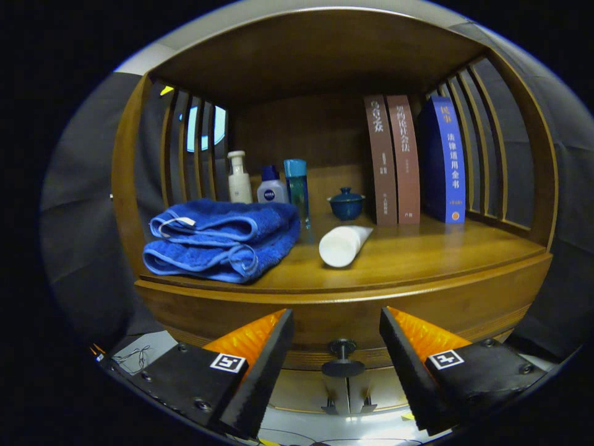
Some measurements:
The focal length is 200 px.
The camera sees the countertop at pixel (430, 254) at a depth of 0.173m.
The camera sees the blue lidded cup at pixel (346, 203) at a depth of 0.354m.
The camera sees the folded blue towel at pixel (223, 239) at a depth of 0.193m.
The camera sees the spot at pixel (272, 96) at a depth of 0.417m.
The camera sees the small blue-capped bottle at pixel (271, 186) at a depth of 0.387m.
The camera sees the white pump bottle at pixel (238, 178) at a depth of 0.376m.
